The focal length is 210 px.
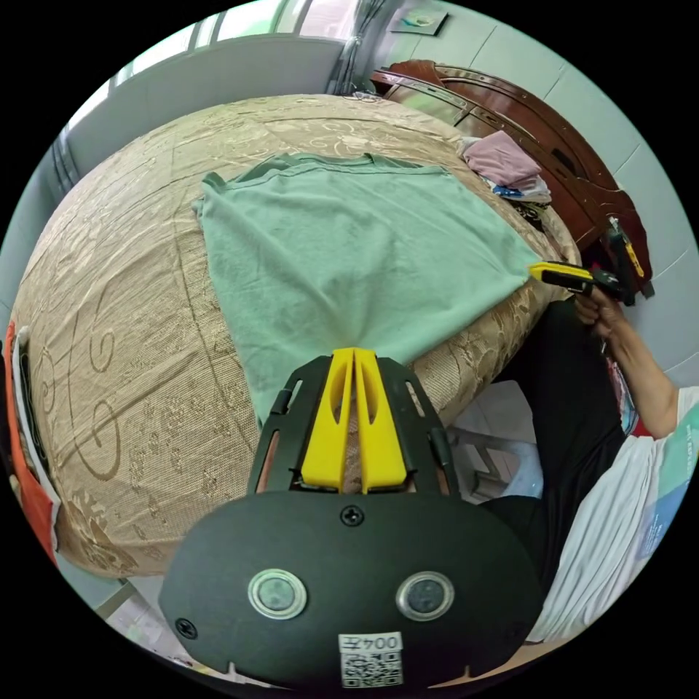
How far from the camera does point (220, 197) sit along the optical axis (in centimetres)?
19.0

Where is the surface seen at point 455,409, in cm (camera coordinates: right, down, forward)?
(13.2, 6.8, 23.6)

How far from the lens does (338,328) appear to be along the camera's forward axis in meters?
0.189

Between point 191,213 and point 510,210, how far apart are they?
0.932 metres

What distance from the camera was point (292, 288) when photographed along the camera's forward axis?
0.615ft

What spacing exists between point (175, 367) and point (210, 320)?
6.1 centimetres

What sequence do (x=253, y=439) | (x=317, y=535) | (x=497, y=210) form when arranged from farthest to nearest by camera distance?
(x=497, y=210) > (x=253, y=439) > (x=317, y=535)

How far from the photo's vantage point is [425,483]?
2.30 inches

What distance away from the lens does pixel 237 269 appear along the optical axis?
179 millimetres

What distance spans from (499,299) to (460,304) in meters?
0.099

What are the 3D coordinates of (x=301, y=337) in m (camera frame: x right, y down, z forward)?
(-0.043, -0.016, 0.175)

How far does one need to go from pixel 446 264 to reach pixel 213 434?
0.349 m

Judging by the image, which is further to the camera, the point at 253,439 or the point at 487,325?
the point at 487,325

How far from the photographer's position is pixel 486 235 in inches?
12.89

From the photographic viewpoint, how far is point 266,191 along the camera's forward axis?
0.237 metres

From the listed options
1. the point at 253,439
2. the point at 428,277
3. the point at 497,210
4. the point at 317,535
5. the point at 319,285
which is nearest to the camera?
the point at 317,535

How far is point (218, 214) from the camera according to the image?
0.614 feet

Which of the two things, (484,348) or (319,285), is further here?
(484,348)

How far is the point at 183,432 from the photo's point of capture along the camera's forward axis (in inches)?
5.56

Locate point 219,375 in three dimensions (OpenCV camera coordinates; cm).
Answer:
(-12.0, 1.8, 16.6)

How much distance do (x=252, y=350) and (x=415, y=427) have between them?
14.0cm

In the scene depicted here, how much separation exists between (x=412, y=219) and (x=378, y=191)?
9.0 centimetres

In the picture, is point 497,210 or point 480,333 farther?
point 497,210
